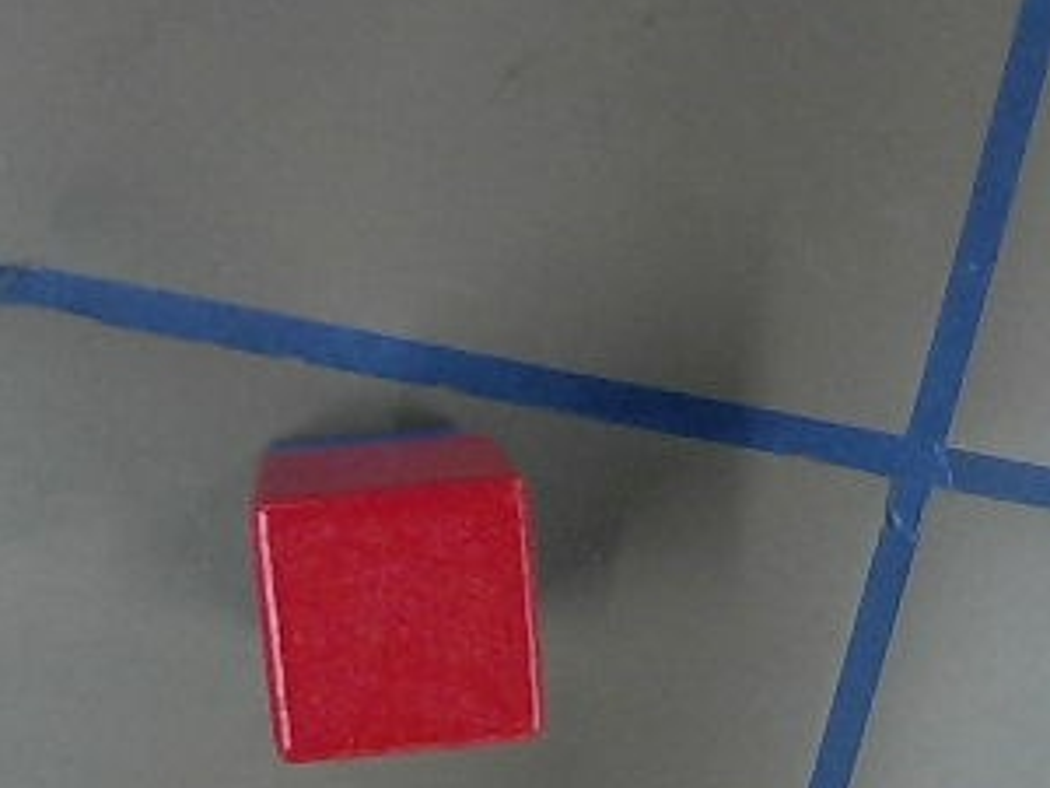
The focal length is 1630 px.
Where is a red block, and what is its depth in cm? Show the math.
Pixel: (393, 541)
Edge pixels: (260, 607), (532, 580)
Span in pixels = sqrt((532 - 260)^2 + (607 - 580)^2) = 273 px
True span ≈ 5.4 cm
Depth = focal length * true span / span in pixels = 1630 * 5.4 / 273 = 32.2 cm
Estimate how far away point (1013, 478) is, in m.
0.392
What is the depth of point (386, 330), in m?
0.373
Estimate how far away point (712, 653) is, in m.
0.399
